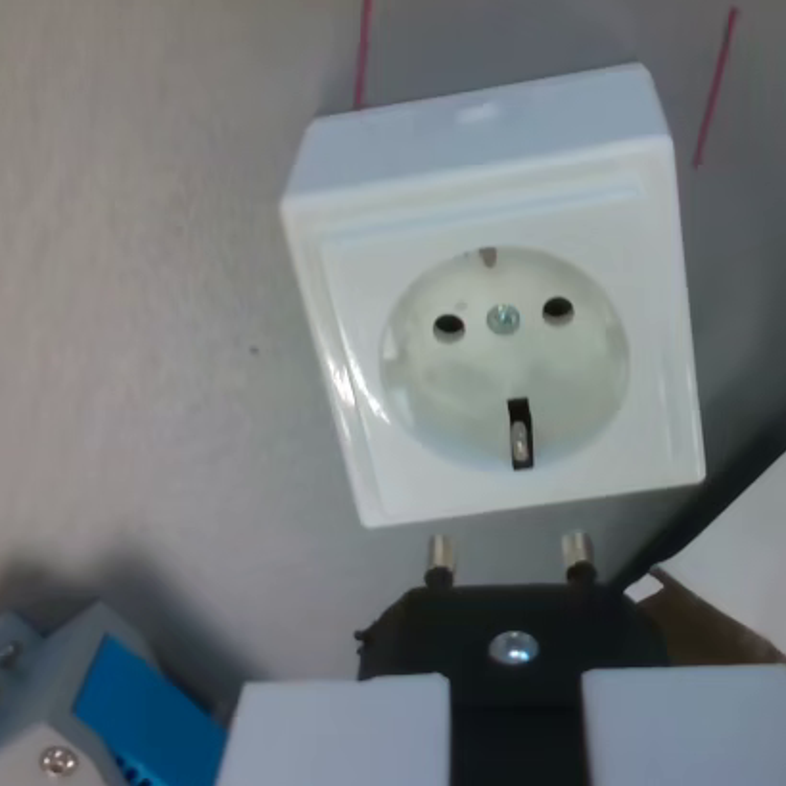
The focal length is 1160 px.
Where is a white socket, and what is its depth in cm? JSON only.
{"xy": [485, 240], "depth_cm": 17.5}
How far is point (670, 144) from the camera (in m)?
0.174
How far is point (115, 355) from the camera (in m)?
0.241
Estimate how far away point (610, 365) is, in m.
0.191
